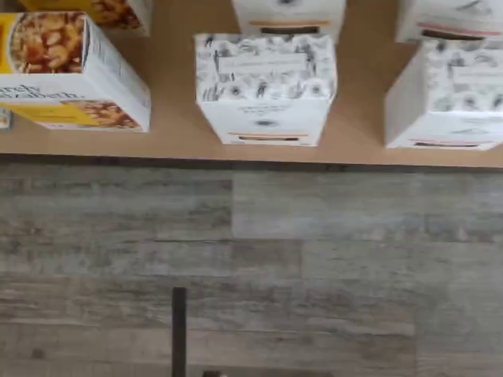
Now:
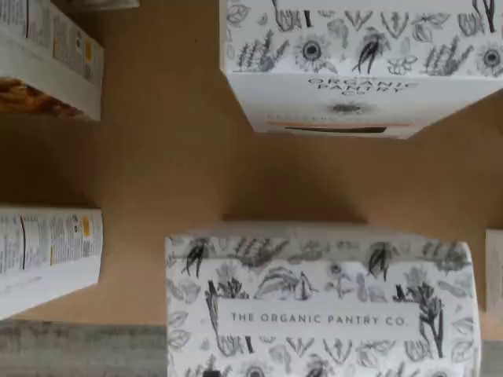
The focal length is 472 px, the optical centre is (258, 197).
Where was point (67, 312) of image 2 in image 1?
[129, 150]
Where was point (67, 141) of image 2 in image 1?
[130, 48]
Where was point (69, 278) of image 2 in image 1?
[136, 110]
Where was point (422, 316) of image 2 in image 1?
[308, 59]
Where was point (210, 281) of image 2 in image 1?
[216, 50]
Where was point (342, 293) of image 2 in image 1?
[274, 51]
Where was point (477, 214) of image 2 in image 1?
[380, 88]
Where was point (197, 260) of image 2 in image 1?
[211, 42]
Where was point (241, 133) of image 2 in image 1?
hidden
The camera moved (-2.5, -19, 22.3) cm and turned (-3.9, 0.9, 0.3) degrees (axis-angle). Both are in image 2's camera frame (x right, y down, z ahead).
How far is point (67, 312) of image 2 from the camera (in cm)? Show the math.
In image 1: (129, 150)
Lens distortion: small
Without the rotation = (129, 150) rotated by (3.9, -0.9, -0.3) degrees = (119, 118)
Disparity in y = 118 − 312 = -194 px
Pixels from centre = 118 − 197 = -79 px
Depth = (focal length × move down − pixels from centre × move ahead) ÷ disparity = (472 × (-19) − (-79) × 22.3) ÷ (-194) = (-8968 − (-1761.7)) ÷ (-194) = -7206.3 ÷ (-194) = 37.1 cm
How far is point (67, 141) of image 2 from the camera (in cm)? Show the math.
In image 1: (130, 48)
Lens distortion: small
Without the rotation = (130, 48) rotated by (3.9, -0.9, -0.3) degrees = (118, 12)
Disparity in y = 12 − 141 = -129 px
Pixels from centre = 12 − 197 = -185 px
Depth = (focal length × move down − pixels from centre × move ahead) ÷ disparity = (472 × (-19) − (-185) × 22.3) ÷ (-129) = (-8968 − (-4125.5)) ÷ (-129) = -4842.5 ÷ (-129) = 37.5 cm
